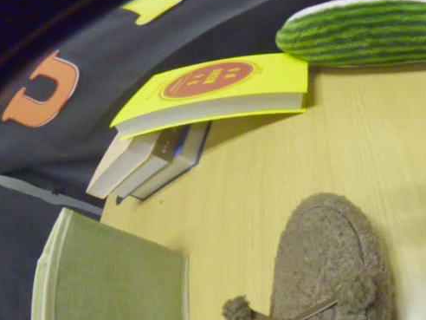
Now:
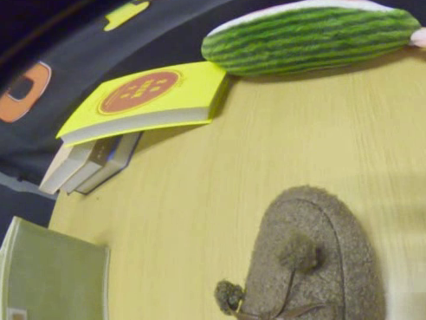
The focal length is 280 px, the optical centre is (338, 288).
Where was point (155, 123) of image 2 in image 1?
[236, 110]
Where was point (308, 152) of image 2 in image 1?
out of view
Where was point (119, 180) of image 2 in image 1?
[190, 179]
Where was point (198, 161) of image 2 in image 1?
[307, 149]
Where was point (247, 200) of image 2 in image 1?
[402, 187]
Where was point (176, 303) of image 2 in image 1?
hidden
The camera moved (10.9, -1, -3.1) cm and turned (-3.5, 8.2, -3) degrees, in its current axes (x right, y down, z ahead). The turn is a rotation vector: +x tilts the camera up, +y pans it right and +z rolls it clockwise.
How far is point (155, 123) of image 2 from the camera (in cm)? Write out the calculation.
Same point in image 1: (236, 110)
Lens distortion: too large to triangulate
Depth by eye ~ 25.6 cm
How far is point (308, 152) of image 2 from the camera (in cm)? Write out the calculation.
Same point in image 1: out of view, so can't triangulate
Depth by eye ~ 22.5 cm
